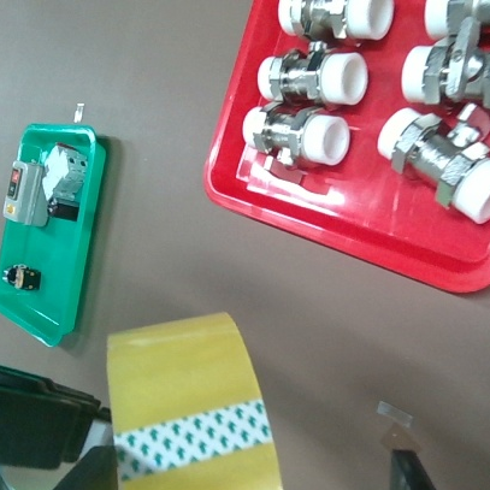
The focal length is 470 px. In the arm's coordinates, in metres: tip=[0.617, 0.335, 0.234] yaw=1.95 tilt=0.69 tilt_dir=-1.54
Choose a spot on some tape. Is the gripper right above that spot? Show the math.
Tape: at (205, 436)
Where the gripper would land: (258, 460)
Offset right in the picture ≈ -0.016 m
Offset up in the picture ≈ 0.009 m
Picture right, in the arm's axes = (cos(yaw), sin(yaw)) = (cos(1.95), sin(1.95)) = (-0.370, 0.929)
Picture up, in the arm's axes = (-sin(yaw), cos(yaw)) = (-0.929, -0.370)
Move = offset right × picture right + offset up × picture up = -0.016 × (-0.370, 0.929) + 0.009 × (-0.929, -0.370) = (-0.002, -0.018) m
Target = tip + move = (0.617, 0.335) + (-0.002, -0.018) = (0.615, 0.317) m
Length of the move = √((-0.002)² + (-0.018)²) = 0.018 m
Lined up (within 0.02 m)? 0.018 < 0.02, so yes
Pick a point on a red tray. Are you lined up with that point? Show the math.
Red tray: at (354, 207)
Where the gripper would land: (258, 460)
Offset right in the picture ≈ -0.090 m (measured parallel to the ground, though from here the point appears right of the landing spot)
Offset up in the picture ≈ 0.160 m
Picture right, in the arm's axes = (cos(yaw), sin(yaw)) = (cos(1.95), sin(1.95)) = (-0.370, 0.929)
Picture up, in the arm's axes = (-sin(yaw), cos(yaw)) = (-0.929, -0.370)
Move = offset right × picture right + offset up × picture up = -0.090 × (-0.370, 0.929) + 0.160 × (-0.929, -0.370) = (-0.115, -0.143) m
Target = tip + move = (0.617, 0.335) + (-0.115, -0.143) = (0.502, 0.192) m
Length of the move = √((-0.115)² + (-0.143)²) = 0.184 m
Lined up (within 0.02 m)? 0.184 ≥ 0.02, so no
